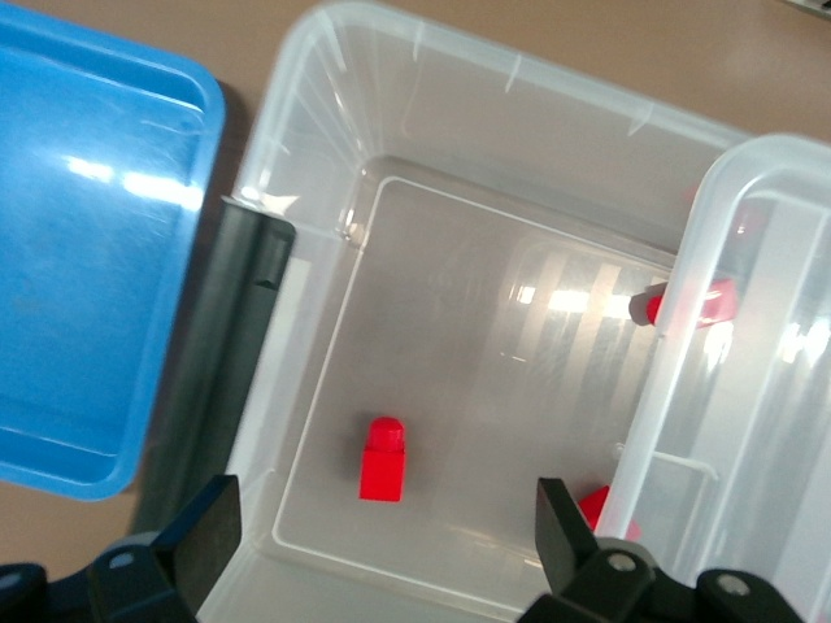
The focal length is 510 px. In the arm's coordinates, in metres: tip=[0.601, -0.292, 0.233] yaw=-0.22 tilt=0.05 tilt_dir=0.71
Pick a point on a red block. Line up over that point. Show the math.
Red block: pixel (384, 453)
Spot straight below the gripper: (398, 383)
Offset right in the image ≈ -0.009 m
Offset up in the image ≈ -0.045 m
Image right, in the arm's axes = (cos(yaw), sin(yaw)) = (cos(-0.22), sin(-0.22)) = (0.976, -0.218)
Image up, in the arm's axes = (-sin(yaw), cos(yaw)) = (0.218, 0.976)
Move = offset right · image right + offset up · image up = -0.009 · (0.976, -0.218) + (-0.045) · (0.218, 0.976) = (-0.019, -0.042) m
Target = tip + move = (0.601, -0.292) + (-0.019, -0.042) = (0.582, -0.334) m
Distance to move = √((-0.019)² + (-0.042)²) = 0.046 m
Already lined up (within 0.02 m)? 0.046 ≥ 0.02, so no
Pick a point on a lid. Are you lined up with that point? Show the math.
Lid: pixel (760, 226)
Spot straight below the gripper: (398, 383)
Offset right in the image ≈ 0.174 m
Offset up in the image ≈ 0.097 m
Image right, in the arm's axes = (cos(yaw), sin(yaw)) = (cos(-0.22), sin(-0.22)) = (0.976, -0.218)
Image up, in the arm's axes = (-sin(yaw), cos(yaw)) = (0.218, 0.976)
Move = offset right · image right + offset up · image up = 0.174 · (0.976, -0.218) + 0.097 · (0.218, 0.976) = (0.191, 0.057) m
Target = tip + move = (0.601, -0.292) + (0.191, 0.057) = (0.792, -0.235) m
Distance to move = √(0.191² + 0.057²) = 0.199 m
Lined up (within 0.02 m)? 0.199 ≥ 0.02, so no
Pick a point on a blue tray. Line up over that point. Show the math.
Blue tray: pixel (111, 122)
Spot straight below the gripper: (398, 383)
Offset right in the image ≈ -0.212 m
Offset up in the image ≈ 0.204 m
Image right, in the arm's axes = (cos(yaw), sin(yaw)) = (cos(-0.22), sin(-0.22)) = (0.976, -0.218)
Image up, in the arm's axes = (-sin(yaw), cos(yaw)) = (0.218, 0.976)
Move = offset right · image right + offset up · image up = -0.212 · (0.976, -0.218) + 0.204 · (0.218, 0.976) = (-0.162, 0.245) m
Target = tip + move = (0.601, -0.292) + (-0.162, 0.245) = (0.439, -0.047) m
Distance to move = √((-0.162)² + 0.245²) = 0.294 m
Already lined up (within 0.02 m)? 0.294 ≥ 0.02, so no
